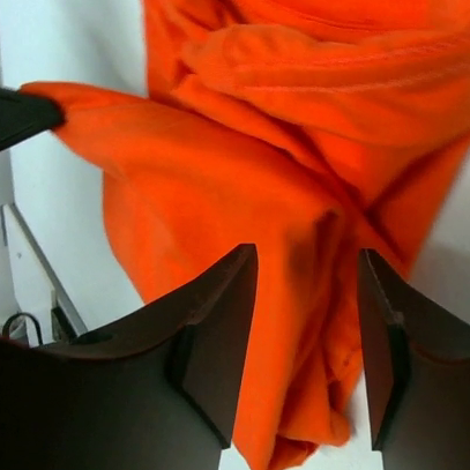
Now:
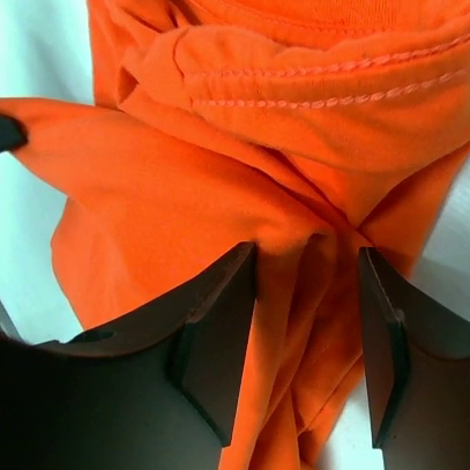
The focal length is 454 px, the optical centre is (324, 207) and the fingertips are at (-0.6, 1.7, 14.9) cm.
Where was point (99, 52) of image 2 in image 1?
[154, 46]
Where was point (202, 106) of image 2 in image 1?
[248, 92]
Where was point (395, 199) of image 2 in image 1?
[410, 171]
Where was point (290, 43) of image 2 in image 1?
[325, 38]
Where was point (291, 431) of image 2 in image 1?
[321, 381]
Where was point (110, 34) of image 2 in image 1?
[165, 30]
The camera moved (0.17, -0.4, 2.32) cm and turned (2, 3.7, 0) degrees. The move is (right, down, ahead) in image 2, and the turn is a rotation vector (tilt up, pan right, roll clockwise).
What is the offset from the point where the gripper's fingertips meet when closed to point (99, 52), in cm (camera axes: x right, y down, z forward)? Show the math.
Match in image 1: (154, 46)
Lens distortion: small
Corrected for the turn = (154, 46) rotated by (-2, -3.7, 0) degrees = (122, 60)
Parallax in x = 122 − 99 = 23 px
Pixels from centre = 122 − 324 = -202 px
Depth = (focal length × move right − pixels from centre × move ahead) ÷ parallax = (454 × 0.17 − (-202) × 2.32) ÷ 23 = (77.18 − (-468.64)) ÷ 23 = 545.82 ÷ 23 = 23.7 cm
Right of the camera ≈ -11.9 cm
Down from the camera ≈ -8.2 cm
Offset = (right, down, depth) − fingertips = (-11.9, -8.2, 23.7) − (-0.6, 1.7, 14.9) = (-11.3, -9.9, 8.8) cm
If I closed now, would that point be between the fingertips? no
